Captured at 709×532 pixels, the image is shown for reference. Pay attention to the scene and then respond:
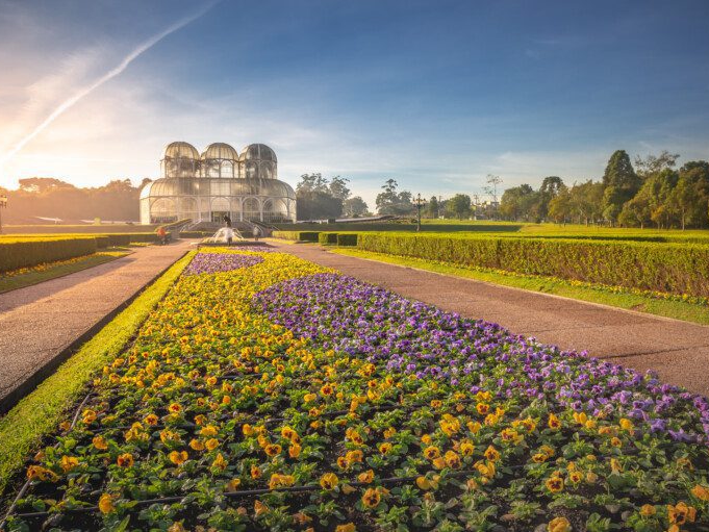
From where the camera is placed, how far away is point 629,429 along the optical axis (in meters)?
2.90

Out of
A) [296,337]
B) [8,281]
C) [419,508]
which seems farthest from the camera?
[8,281]

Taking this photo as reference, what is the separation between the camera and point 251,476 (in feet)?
8.08

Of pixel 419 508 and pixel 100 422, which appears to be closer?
pixel 419 508

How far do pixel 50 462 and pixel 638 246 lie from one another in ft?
33.4

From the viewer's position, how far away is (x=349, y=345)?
16.1ft

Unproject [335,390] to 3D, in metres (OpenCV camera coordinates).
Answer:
(-0.15, 1.04, 3.69)

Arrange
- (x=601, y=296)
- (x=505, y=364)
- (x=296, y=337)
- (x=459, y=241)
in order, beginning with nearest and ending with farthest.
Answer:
(x=505, y=364)
(x=296, y=337)
(x=601, y=296)
(x=459, y=241)

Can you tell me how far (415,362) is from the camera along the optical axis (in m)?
4.44

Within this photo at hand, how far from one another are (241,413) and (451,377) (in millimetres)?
1872

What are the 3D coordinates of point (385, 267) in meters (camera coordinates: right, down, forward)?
(1.07, 0.04, 15.16)

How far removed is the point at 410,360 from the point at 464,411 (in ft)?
3.62

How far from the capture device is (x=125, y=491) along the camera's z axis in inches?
96.0

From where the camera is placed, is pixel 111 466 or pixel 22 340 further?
pixel 22 340

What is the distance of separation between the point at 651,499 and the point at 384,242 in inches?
727

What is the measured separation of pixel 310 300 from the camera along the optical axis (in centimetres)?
768

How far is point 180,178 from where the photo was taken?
6528cm

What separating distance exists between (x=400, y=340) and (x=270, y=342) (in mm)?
1490

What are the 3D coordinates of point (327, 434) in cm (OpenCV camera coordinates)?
(-19, 116, 306)

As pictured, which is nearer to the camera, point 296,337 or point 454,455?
point 454,455

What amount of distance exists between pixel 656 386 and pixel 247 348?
3734 mm

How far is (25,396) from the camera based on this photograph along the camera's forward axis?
4069mm

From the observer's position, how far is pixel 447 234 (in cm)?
1708
